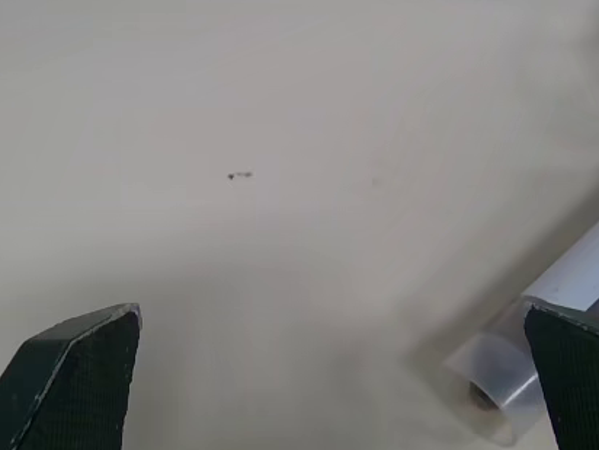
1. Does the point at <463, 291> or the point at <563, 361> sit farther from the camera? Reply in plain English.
Of the point at <463, 291> and the point at <563, 361>, the one with the larger depth is the point at <463, 291>.
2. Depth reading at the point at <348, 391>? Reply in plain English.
The distance between the lens and the point at <348, 391> is 0.165 m.
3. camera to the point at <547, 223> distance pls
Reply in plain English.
In camera coordinates, the point at <547, 223> has a depth of 0.202 m.
